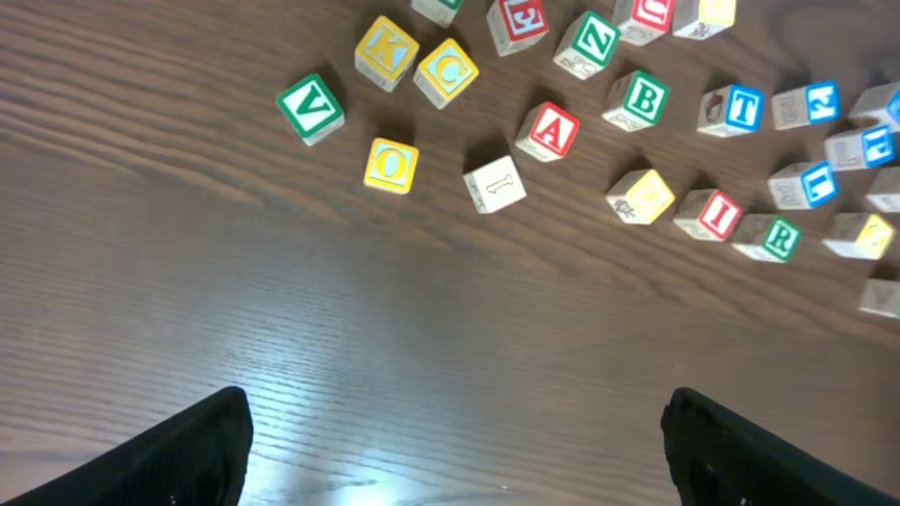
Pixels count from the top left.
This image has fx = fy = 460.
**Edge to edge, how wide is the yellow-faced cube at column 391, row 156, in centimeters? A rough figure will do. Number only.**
3

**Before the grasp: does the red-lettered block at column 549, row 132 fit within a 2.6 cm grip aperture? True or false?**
False.

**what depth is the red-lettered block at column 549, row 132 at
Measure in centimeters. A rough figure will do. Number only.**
31

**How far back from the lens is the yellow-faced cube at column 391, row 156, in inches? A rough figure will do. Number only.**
11

